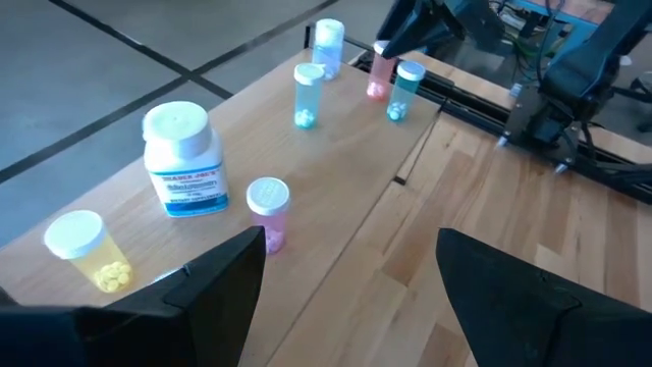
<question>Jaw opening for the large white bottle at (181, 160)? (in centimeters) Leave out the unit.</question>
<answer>5.0</answer>
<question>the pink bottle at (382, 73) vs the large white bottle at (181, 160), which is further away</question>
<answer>pink bottle</answer>
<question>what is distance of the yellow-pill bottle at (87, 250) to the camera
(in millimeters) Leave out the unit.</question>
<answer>176</answer>
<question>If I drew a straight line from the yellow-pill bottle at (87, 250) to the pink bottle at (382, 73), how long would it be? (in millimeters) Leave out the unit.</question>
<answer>339</answer>
